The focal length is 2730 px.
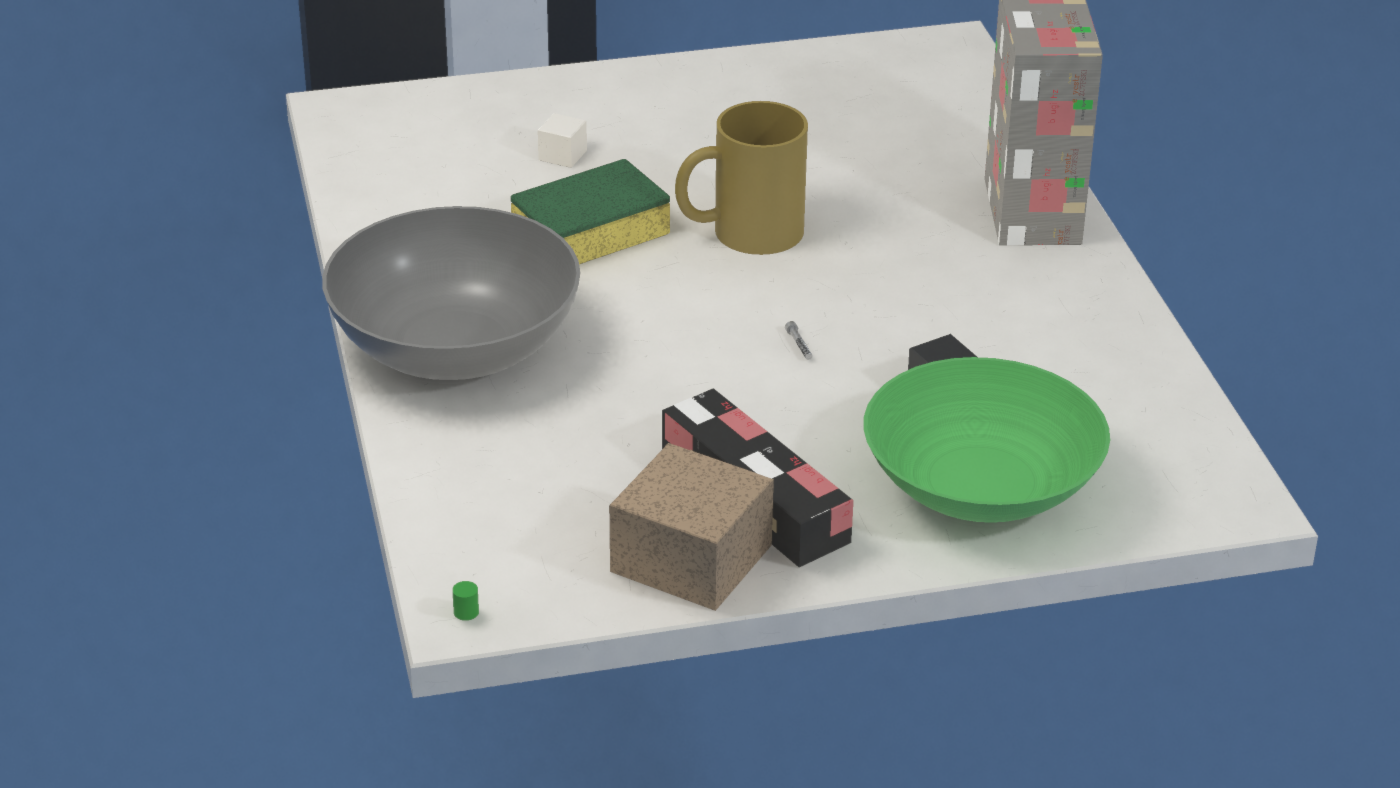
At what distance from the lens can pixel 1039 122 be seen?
83.47 inches

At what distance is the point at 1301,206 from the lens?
354.3cm

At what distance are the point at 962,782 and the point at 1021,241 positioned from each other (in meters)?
0.704

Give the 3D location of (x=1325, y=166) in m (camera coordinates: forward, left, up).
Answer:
(3.624, -0.829, 0.302)

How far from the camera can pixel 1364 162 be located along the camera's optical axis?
363.3cm

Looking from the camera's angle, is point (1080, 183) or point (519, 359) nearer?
point (519, 359)

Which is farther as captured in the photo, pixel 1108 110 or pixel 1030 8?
pixel 1108 110

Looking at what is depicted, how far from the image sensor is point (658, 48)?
3868mm

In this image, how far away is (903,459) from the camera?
6.357 feet

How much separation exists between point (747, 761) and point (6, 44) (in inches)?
69.74

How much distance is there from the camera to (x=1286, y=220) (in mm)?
3515

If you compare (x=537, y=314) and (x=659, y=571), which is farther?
(x=537, y=314)

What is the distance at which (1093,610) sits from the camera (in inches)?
113.74

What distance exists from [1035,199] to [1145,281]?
108 millimetres

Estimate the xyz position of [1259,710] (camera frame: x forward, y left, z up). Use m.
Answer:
(2.766, -0.566, -0.320)

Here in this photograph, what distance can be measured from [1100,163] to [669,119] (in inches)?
55.09

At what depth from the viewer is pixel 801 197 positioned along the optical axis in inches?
85.23

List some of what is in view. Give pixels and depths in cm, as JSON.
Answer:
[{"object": "box", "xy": [691, 526], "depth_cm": 180.0}, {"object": "bowl", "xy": [451, 290], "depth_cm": 211.0}]
